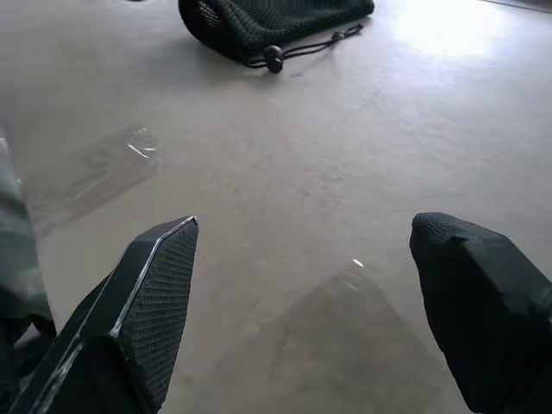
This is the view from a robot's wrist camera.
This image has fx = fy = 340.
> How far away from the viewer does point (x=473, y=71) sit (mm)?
231 millimeters
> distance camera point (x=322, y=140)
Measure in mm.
190 millimeters
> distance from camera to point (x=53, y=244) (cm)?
15.3 centimeters
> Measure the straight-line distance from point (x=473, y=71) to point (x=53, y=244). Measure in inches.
10.9 inches
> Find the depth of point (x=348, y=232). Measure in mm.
142 millimeters
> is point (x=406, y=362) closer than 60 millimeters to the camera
Nope
